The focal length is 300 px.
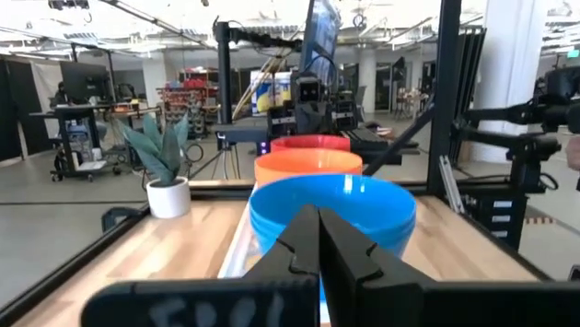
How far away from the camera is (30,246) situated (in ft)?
6.814

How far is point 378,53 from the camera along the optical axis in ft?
13.483

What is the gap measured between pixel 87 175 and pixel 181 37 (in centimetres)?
235.2

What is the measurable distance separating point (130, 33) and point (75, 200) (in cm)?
288.8

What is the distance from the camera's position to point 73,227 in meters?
2.308

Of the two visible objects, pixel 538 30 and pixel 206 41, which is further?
pixel 206 41

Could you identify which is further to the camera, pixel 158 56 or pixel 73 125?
pixel 158 56

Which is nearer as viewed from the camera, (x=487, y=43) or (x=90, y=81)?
(x=487, y=43)

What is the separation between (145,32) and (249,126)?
13.990ft

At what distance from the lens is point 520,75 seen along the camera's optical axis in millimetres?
3185

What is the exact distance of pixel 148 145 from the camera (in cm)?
67.8

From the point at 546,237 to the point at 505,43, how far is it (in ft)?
7.817

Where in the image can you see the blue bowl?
(355, 198)

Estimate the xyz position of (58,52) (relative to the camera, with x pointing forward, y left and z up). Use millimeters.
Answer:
(4797, 3720, 1788)

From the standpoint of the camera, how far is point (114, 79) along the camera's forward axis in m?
4.580

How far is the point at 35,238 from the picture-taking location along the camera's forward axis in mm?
2183

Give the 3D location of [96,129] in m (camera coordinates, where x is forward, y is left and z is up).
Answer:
(4.232, 2.752, 0.482)

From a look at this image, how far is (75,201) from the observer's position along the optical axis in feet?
9.238
